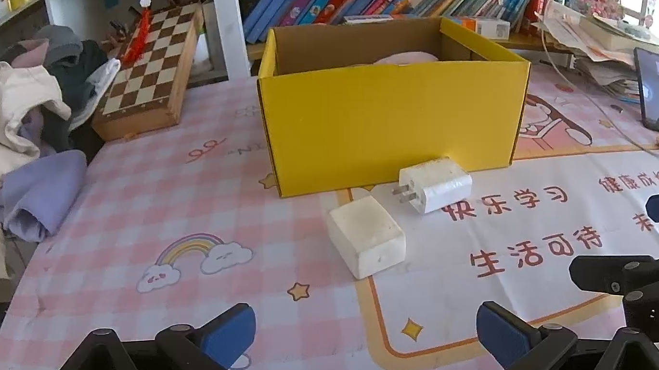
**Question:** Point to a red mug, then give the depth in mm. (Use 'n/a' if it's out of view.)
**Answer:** n/a

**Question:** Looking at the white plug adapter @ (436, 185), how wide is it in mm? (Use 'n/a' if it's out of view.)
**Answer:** 59

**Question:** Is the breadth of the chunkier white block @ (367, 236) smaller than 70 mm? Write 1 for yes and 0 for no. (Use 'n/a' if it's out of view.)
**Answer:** 1

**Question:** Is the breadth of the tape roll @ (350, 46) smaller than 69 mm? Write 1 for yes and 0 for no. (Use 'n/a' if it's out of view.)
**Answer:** n/a

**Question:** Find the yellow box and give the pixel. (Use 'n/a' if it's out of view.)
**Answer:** (390, 128)

